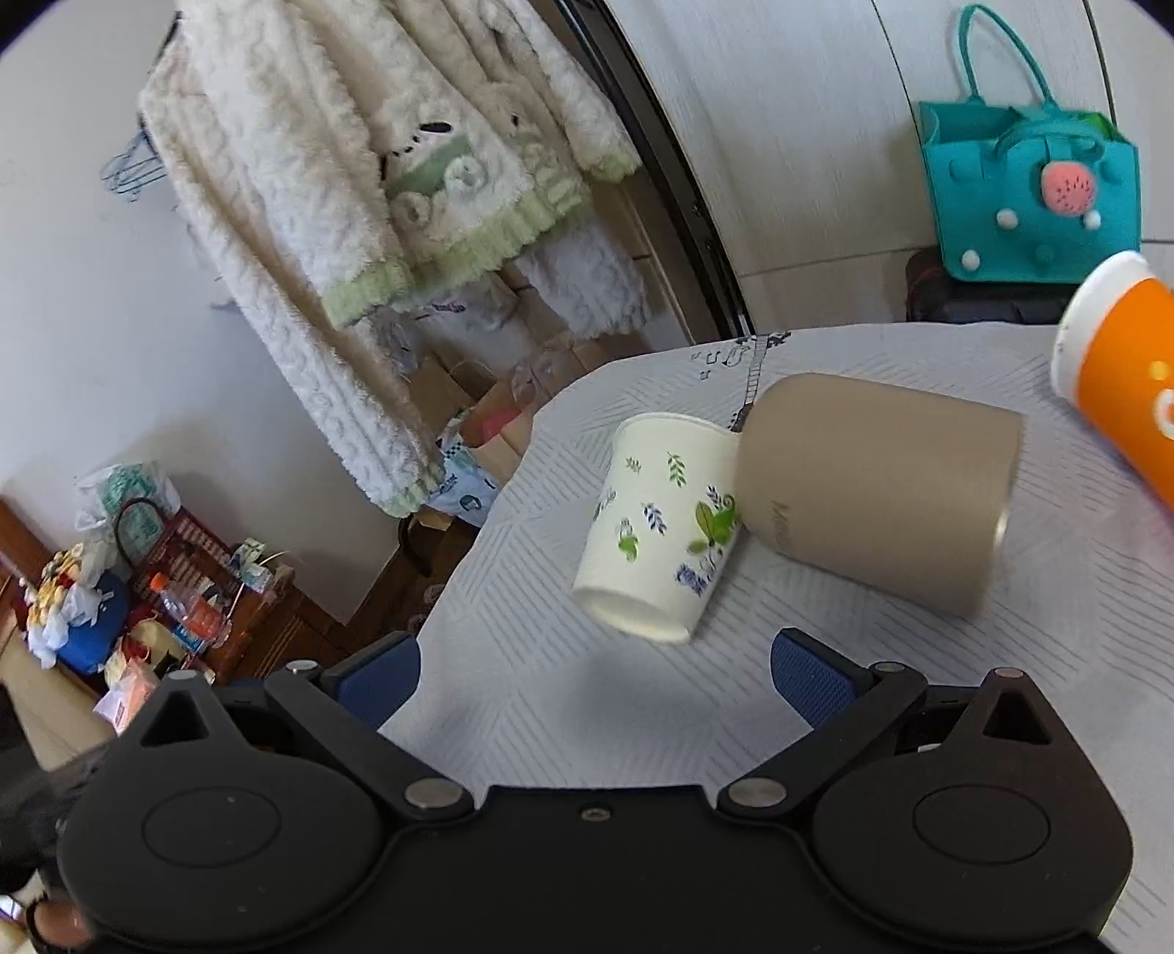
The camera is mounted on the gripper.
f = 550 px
Operator: Considering the gripper fingers open to 3 cm, is the white leaf-print cup too wide to fit between them?
Robot: Yes
Operator: camera-relative depth of the white patterned cloth near (532,693) versus the tan tumbler: farther or closer?
Robot: Farther
Operator: Horizontally in the photo, is the path from the white patterned cloth near (532,693) to the tan tumbler to the right or to the left?
Robot: Right
Operator: To reach the tan tumbler, which way would the white leaf-print cup need to slide across the image, right or left?
Robot: Right
